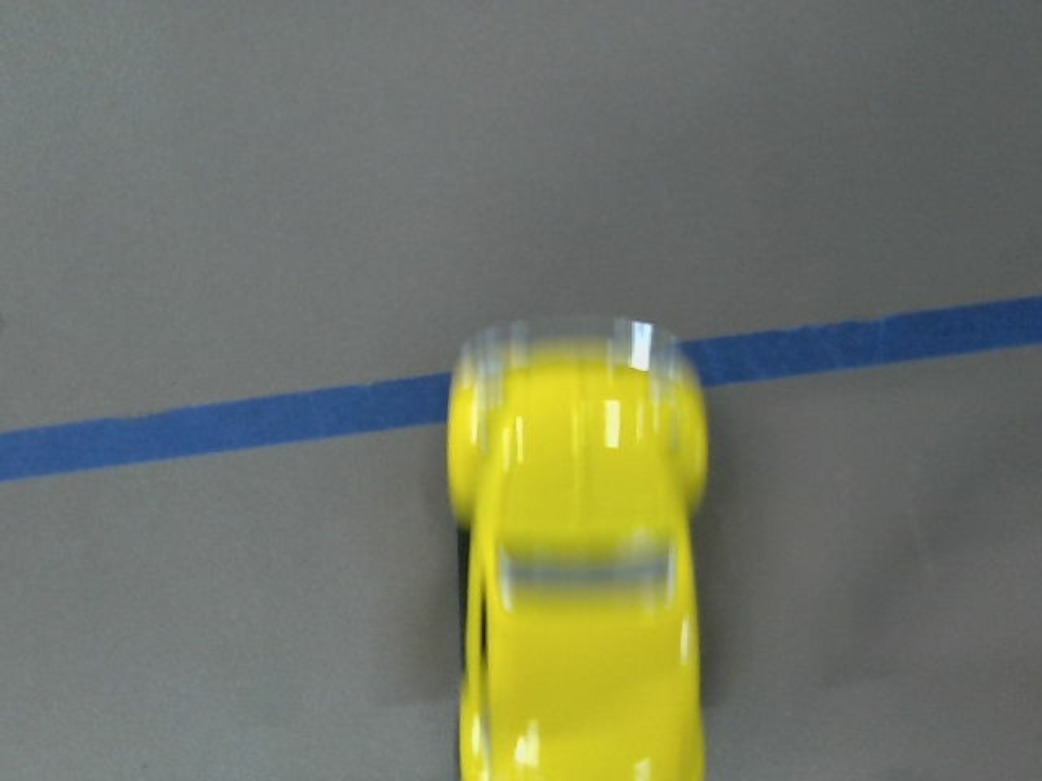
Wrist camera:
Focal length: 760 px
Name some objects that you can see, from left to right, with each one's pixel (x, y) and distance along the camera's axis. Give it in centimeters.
blue tape strip: [233, 425], 15.7 cm
yellow toy car: [577, 449], 12.4 cm

